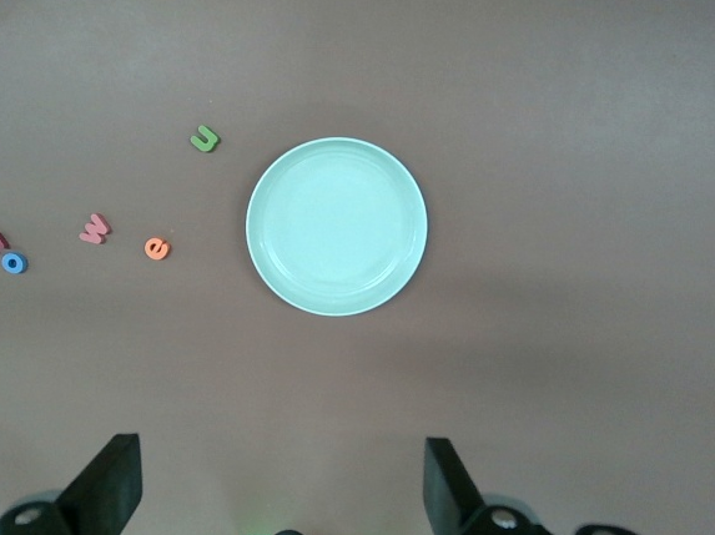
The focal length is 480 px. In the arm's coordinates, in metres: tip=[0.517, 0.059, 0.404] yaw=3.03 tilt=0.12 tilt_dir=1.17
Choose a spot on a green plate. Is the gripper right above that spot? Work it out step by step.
Green plate: pixel (337, 226)
Where the gripper would land: (317, 243)
Error right in the picture ~ 0.022 m
Error up in the picture ~ 0.020 m
Picture right, in the arm's axes = (cos(yaw), sin(yaw)) = (cos(3.03), sin(3.03)) = (-0.994, 0.111)
Picture up, in the arm's axes = (-sin(yaw), cos(yaw)) = (-0.111, -0.994)
Move = error right * picture right + error up * picture up = 0.022 * (-0.994, 0.111) + 0.020 * (-0.111, -0.994) = (-0.024, -0.017) m
Goal = tip + move = (0.517, 0.059) + (-0.024, -0.017) = (0.493, 0.042) m
Distance to move = sqrt((-0.024)**2 + (-0.017)**2) = 0.029 m
Lined up (within 0.02 m)? 0.029 >= 0.02, so no
